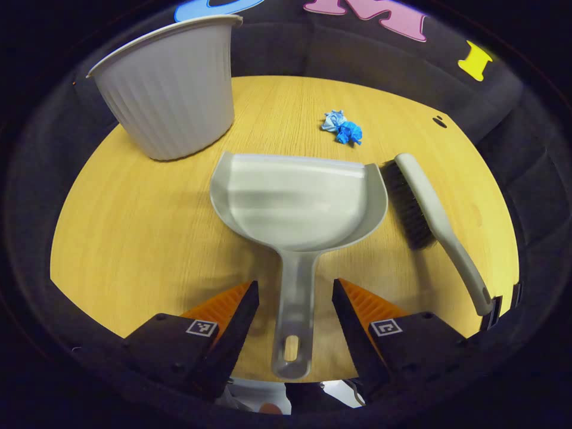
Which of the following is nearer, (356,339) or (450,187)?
(356,339)

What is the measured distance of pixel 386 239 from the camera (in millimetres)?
208

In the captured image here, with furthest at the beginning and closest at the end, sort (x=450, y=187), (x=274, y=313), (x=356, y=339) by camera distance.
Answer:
(x=450, y=187)
(x=274, y=313)
(x=356, y=339)

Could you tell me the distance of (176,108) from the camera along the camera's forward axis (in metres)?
0.164

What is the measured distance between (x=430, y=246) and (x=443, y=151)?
0.286 metres

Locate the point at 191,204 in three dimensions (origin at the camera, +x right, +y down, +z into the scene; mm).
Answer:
(-118, -14, 217)

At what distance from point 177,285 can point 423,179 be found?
0.328 m

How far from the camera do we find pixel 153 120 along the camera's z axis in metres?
0.161

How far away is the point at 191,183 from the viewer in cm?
23.1

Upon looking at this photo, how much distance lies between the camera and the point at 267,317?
0.543ft

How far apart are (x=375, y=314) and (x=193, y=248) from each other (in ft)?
0.623

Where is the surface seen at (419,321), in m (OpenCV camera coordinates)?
(0.066, 0.060, 0.063)

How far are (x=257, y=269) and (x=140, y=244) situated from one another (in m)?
0.158

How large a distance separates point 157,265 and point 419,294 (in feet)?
1.057

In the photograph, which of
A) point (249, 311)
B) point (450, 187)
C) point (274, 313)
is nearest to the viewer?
point (249, 311)

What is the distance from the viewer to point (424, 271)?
189mm

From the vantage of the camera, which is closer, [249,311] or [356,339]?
[356,339]

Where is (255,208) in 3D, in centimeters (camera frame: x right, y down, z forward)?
(-3.5, -0.8, 21.7)

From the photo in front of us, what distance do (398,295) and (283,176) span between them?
216 mm

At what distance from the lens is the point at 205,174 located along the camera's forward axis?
23.8 cm

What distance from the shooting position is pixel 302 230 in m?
0.209

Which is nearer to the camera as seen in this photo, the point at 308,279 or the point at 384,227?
the point at 308,279

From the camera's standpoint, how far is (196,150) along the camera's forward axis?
247 mm
